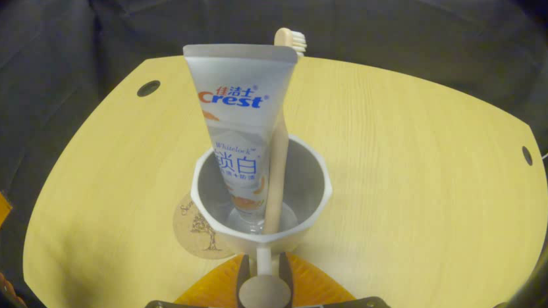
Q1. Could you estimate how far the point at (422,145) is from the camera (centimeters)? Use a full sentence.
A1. From the lens, the point at (422,145) is about 27.6 centimeters away.

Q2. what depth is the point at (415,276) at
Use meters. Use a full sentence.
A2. The point at (415,276) sits 0.167 meters from the camera.

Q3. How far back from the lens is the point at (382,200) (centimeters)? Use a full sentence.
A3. From the lens, the point at (382,200) is about 23.4 centimeters away.

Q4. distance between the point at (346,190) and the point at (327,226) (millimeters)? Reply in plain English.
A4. Straight-line distance, the point at (346,190) to the point at (327,226): 56 millimeters.

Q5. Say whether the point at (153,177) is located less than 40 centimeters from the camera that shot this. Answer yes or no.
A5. Yes.

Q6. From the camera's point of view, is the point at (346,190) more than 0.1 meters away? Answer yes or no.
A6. Yes.

